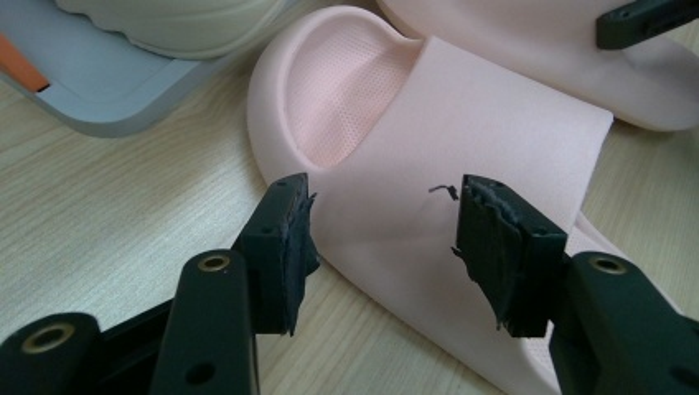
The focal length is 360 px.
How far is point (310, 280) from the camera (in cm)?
15.5
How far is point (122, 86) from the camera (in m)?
0.150
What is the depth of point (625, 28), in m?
0.185
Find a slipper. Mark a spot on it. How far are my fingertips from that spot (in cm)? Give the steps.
Where the fingertips would meet: at (380, 221), depth ≈ 11.4 cm
Slipper: at (386, 112), depth ≈ 13.1 cm
Ahead = object depth - fingertip depth = 13.1 - 11.4 = 1.7 cm
Right of the fingertips ≈ 0.4 cm
Down from the fingertips ≈ -3.9 cm
Distance = sqrt(ahead^2 + right^2 + down^2) = sqrt(1.7^2 + 0.4^2 + (-3.9)^2) = 4.3 cm
